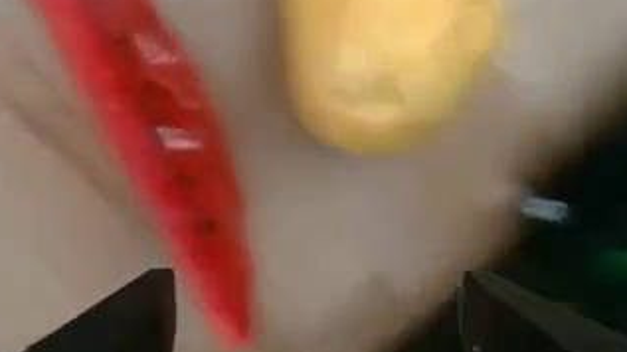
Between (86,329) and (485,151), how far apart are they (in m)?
0.226

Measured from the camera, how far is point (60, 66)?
226mm

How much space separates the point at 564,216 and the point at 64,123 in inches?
7.86

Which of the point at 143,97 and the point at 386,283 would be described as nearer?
the point at 143,97

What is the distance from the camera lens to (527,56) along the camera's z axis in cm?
27.4

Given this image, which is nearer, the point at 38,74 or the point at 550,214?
the point at 38,74

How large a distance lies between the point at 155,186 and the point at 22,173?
0.083 metres

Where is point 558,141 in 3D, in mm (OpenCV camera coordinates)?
(105, -15, 284)

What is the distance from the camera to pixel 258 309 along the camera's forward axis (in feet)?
0.854

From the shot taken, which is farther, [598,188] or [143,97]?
[598,188]

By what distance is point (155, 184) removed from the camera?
17.6cm

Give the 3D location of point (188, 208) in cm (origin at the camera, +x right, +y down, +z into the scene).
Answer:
(-3.6, 0.9, 18.4)

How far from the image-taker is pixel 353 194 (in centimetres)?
26.3

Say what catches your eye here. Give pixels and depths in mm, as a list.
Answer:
- red chili (139,86): 178 mm
- yellow pear (386,16): 191 mm

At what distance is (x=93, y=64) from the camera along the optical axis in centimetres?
16.2

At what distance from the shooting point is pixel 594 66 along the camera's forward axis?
0.927 ft

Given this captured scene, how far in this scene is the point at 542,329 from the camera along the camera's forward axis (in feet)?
0.276
